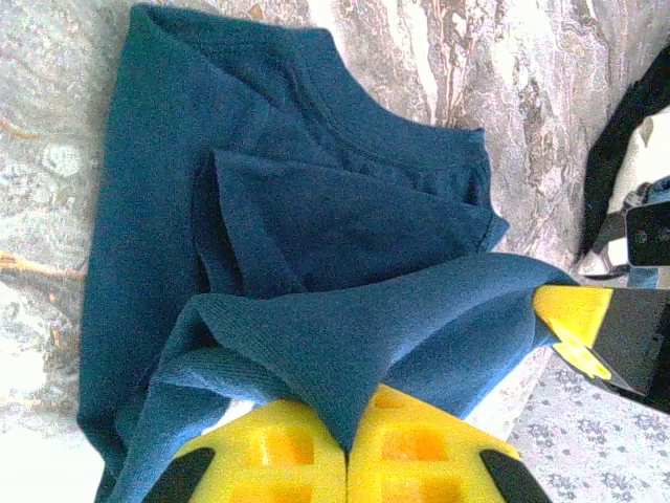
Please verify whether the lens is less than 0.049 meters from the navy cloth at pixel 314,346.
No.
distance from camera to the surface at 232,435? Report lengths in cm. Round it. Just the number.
7
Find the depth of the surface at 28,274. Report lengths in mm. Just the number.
134
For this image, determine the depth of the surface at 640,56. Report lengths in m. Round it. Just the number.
0.44
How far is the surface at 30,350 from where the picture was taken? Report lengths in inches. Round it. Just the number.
6
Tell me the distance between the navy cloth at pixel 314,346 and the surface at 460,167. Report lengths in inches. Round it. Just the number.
8
